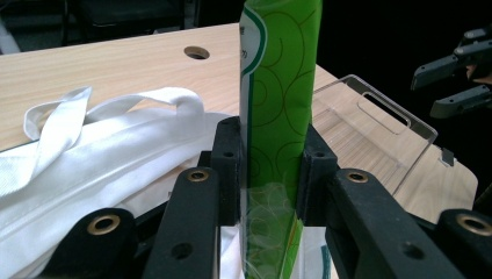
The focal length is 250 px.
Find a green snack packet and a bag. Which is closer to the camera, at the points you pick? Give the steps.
Green snack packet: at (279, 23), depth ≈ 7.0 cm
Bag: at (93, 163), depth ≈ 19.4 cm
Depths: 7.0 < 19.4
Closer to the camera: green snack packet
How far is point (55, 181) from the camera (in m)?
0.18
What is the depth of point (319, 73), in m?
0.57
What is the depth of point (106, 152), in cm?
19.8
